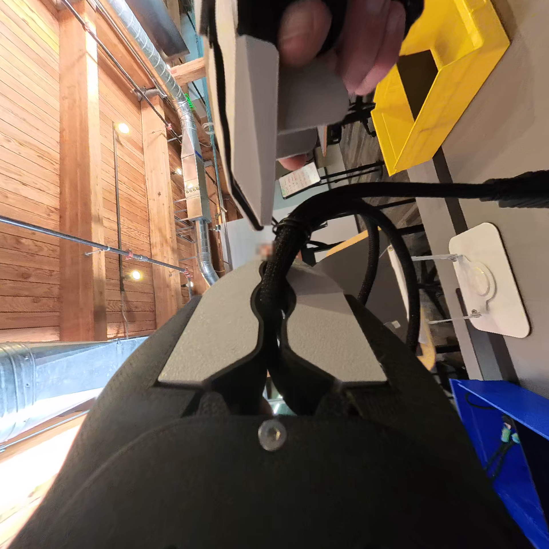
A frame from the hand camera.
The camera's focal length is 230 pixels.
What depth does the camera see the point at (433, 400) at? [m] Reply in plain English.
In this image, the depth of the point at (433, 400) is roughly 0.06 metres.
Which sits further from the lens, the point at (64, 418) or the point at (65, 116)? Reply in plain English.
Seen from the camera, of the point at (65, 116) and the point at (64, 418) the further one is the point at (65, 116).
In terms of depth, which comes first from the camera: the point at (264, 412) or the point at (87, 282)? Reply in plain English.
Comparing how far the point at (264, 412) and the point at (87, 282) are from the camera, the nearer is the point at (264, 412).
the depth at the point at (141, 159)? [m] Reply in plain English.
The point at (141, 159) sits 3.73 metres from the camera.
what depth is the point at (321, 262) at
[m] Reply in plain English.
The z-distance from the camera to the point at (321, 262) is 0.72 metres.
